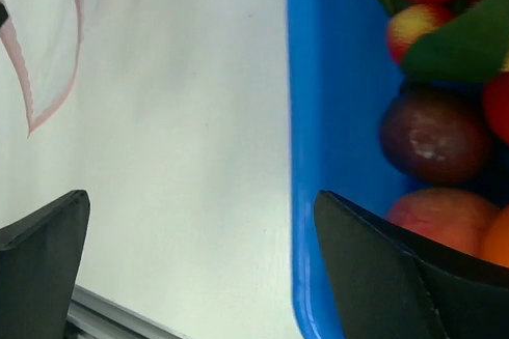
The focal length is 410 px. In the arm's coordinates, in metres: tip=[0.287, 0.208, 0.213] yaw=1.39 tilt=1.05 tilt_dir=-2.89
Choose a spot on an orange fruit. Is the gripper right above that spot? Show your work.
Orange fruit: pixel (508, 241)
Going straight down, the gripper lands at: (288, 188)
Error right in the picture ≈ 0.092 m
Error up in the picture ≈ -0.026 m
Picture right, in the arm's axes = (cos(yaw), sin(yaw)) = (cos(1.39), sin(1.39)) = (0.180, 0.984)
Picture up, in the arm's axes = (-sin(yaw), cos(yaw)) = (-0.984, 0.180)
Move = error right × picture right + error up × picture up = 0.092 × (0.180, 0.984) + (-0.026) × (-0.984, 0.180) = (0.042, 0.086) m
New position = tip + move = (0.287, 0.208) + (0.042, 0.086) = (0.329, 0.294) m
Distance to move = √(0.042² + 0.086²) = 0.096 m
Lined up (within 0.02 m)? 0.096 ≥ 0.02, so no
